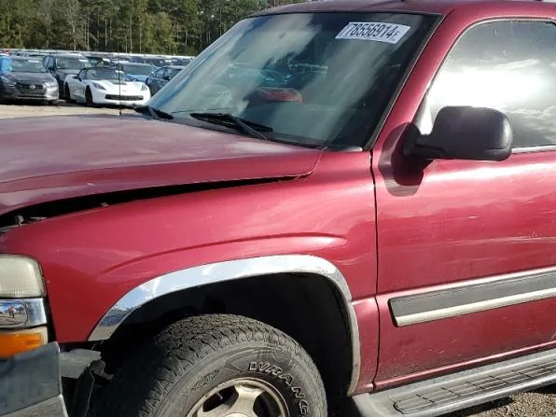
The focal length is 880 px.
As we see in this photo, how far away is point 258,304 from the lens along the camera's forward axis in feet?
11.0

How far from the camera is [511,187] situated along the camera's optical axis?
350 centimetres

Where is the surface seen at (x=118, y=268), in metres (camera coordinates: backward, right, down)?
(-2.69, -0.48, 0.18)

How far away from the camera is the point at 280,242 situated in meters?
2.94

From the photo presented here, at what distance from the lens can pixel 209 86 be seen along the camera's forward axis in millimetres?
4162

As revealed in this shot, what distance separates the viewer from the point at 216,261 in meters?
2.83

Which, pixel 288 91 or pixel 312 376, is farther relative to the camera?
pixel 288 91

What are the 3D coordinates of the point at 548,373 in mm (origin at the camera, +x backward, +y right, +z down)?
(-3728, 1177, 717)

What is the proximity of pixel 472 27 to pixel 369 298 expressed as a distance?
1225mm

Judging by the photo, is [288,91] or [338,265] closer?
[338,265]

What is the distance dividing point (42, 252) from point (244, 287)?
0.83 m

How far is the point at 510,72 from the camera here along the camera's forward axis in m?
3.68

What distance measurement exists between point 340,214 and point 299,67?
934mm

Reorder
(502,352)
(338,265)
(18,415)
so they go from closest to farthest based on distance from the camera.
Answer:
(18,415), (338,265), (502,352)

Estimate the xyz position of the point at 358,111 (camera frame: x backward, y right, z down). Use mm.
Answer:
(-3373, 308, -366)

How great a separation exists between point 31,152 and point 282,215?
2.95ft

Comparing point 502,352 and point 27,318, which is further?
point 502,352

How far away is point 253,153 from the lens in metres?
3.13

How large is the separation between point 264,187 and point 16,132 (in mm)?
1139

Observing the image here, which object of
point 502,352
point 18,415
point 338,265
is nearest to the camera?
point 18,415

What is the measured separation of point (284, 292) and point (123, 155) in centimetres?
75

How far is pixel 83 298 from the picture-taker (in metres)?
2.67

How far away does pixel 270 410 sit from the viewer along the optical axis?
3062mm
